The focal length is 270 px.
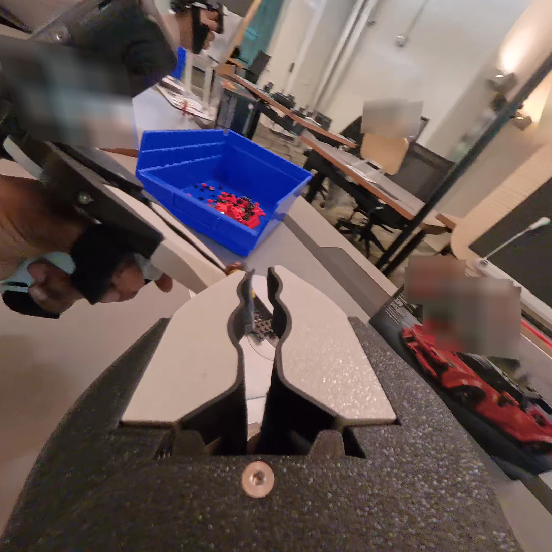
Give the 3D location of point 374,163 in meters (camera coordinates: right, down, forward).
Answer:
(0.675, -0.778, 1.983)

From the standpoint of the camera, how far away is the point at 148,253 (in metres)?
0.134

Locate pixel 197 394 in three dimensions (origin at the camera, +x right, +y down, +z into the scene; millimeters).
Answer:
(-20, 30, 66)

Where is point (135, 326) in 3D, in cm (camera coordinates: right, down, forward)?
(-14.0, 5.1, 26.0)

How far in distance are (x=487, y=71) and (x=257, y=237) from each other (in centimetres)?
531.5

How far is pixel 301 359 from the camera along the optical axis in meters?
0.078

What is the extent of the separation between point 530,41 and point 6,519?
6.189 metres

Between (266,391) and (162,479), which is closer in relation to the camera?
(162,479)

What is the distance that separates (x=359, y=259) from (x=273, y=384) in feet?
2.076

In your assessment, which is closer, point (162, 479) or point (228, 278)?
point (162, 479)

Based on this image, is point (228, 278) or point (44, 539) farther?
point (228, 278)

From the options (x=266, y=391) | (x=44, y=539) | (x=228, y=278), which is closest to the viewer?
(x=44, y=539)

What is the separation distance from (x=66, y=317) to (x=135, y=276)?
145mm

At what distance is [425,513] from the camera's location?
0.145ft

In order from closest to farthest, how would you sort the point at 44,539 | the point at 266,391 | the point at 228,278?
1. the point at 44,539
2. the point at 228,278
3. the point at 266,391

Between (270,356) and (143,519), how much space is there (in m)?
0.274

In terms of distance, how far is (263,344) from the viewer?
0.318 m

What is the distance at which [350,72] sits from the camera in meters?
5.162

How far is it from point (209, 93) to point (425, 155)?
2.305 meters

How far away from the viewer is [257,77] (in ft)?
14.379

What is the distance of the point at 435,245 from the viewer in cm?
455.7

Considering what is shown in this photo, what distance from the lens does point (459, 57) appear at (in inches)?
159.27

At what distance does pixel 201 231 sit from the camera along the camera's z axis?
424mm
